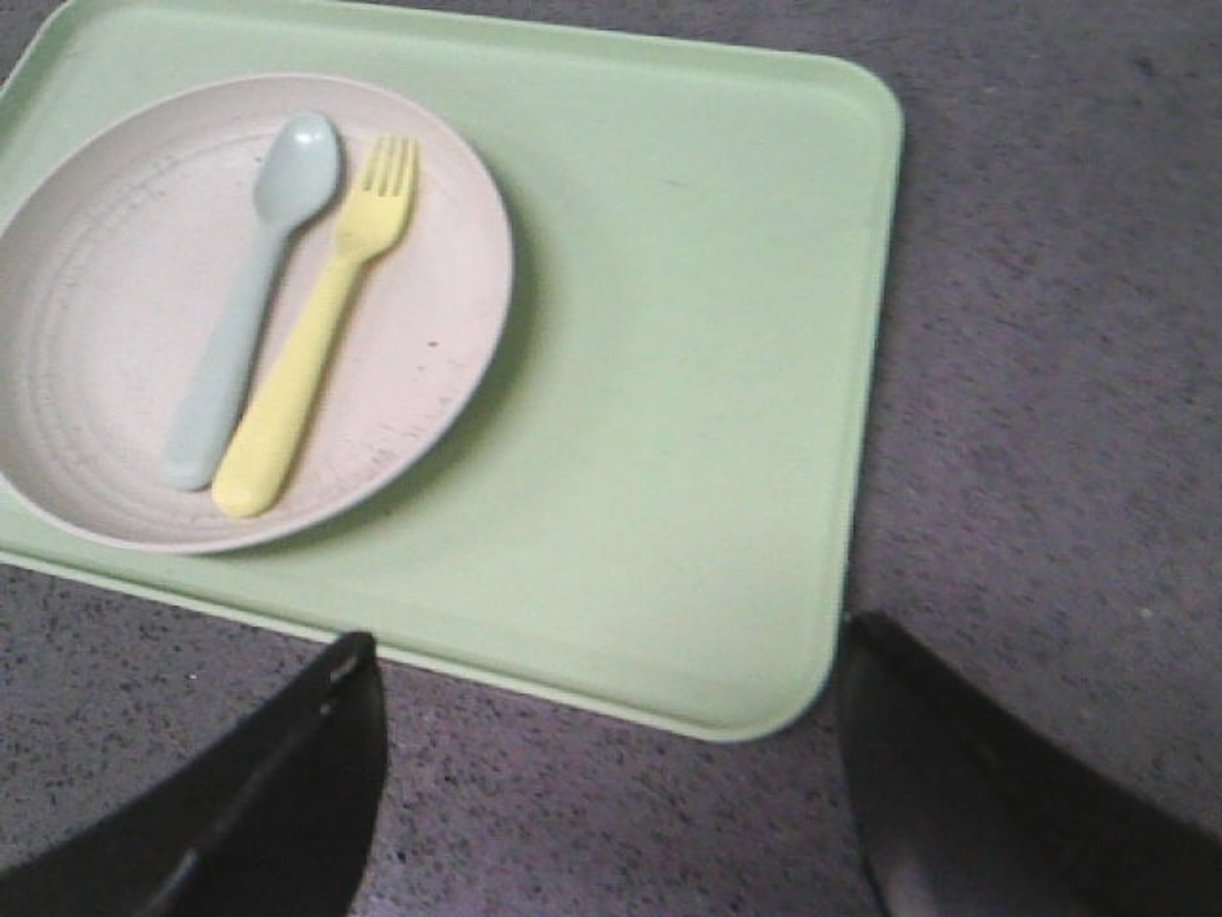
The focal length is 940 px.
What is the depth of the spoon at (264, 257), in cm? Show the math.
Real size ≈ 15.6 cm
Edges: (168, 482), (324, 118)
Size in the image = sqrt((324 - 168)^2 + (482 - 118)^2) = 396 px
Distance from the camera = focal length * real size / size in the image = 940 * 15.6 / 396 = 37.0 cm
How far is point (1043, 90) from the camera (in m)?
0.377
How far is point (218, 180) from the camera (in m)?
0.382
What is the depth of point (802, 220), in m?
0.357
